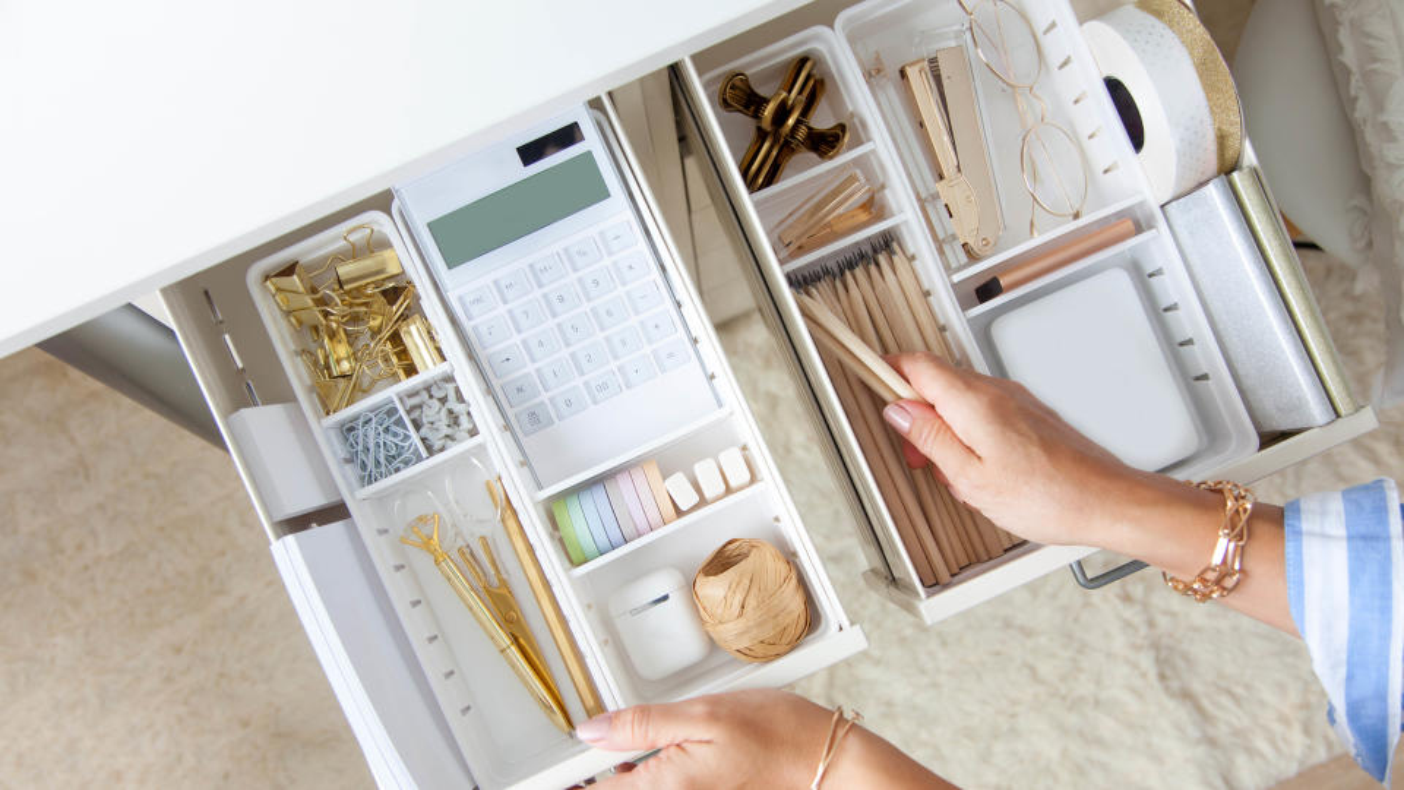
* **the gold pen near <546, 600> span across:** 0.4 in
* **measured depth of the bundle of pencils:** 20.5 in
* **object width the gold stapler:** 1.2 in
